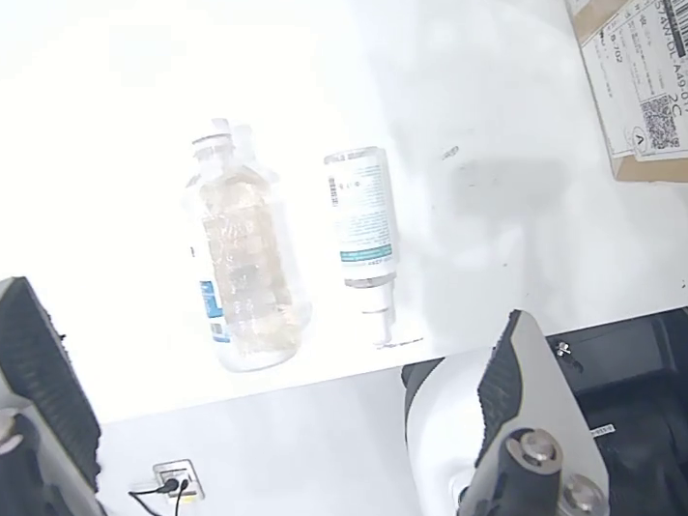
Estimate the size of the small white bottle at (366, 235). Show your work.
True size ~ 14.3 cm
Edges: (353, 150), (383, 344)
Size in the image = sqrt((383 - 353)**2 + (344 - 150)**2) = 196 px
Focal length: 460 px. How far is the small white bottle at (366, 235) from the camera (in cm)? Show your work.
Depth = focal length * true size / size in the image = 460 * 14.3 / 196 = 33.6 cm
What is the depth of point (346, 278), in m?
0.33
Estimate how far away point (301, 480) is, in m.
1.12
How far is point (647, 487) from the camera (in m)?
0.64
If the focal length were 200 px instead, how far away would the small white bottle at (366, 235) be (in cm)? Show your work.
Depth = focal length * true size / size in the image = 200 * 14.3 / 196 = 14.6 cm
